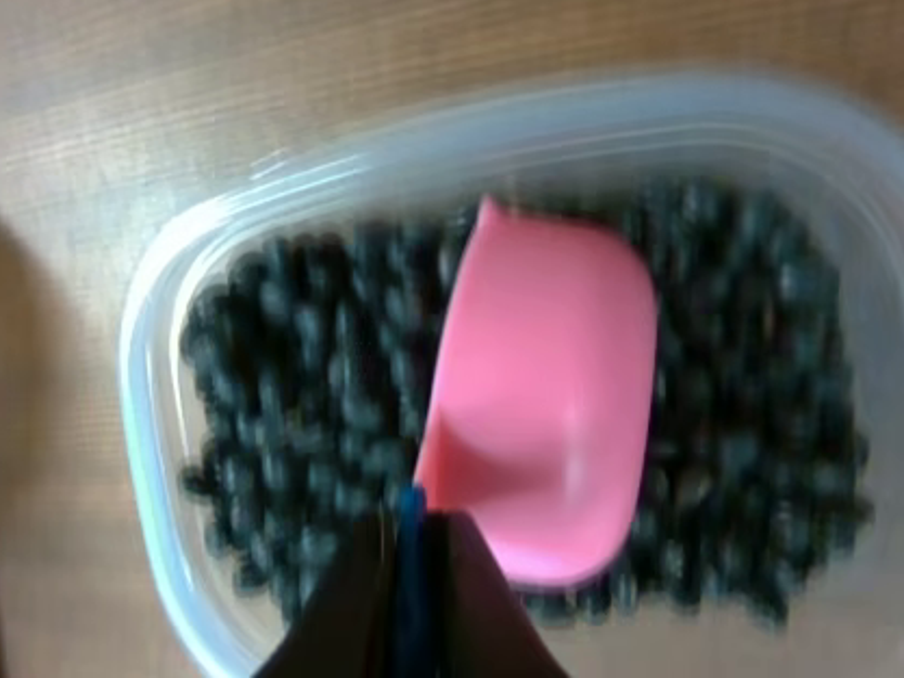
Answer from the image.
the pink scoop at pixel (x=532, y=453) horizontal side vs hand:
Right.
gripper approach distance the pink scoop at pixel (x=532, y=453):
26 mm.
